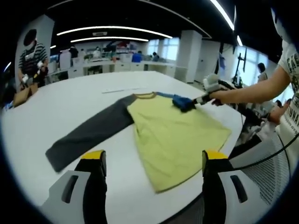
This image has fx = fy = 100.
[request] How far into the scene is the garment at x=177, y=140, counting from the camera, in cm? Just the number.
[reply] 27.4
[request] So is pixel x=135, y=132 further from the camera than 45 centimetres, would you say?
[reply] No
[request] Along the viewing direction, how far away is pixel x=175, y=182, in cm? Just the number.
[reply] 16.3
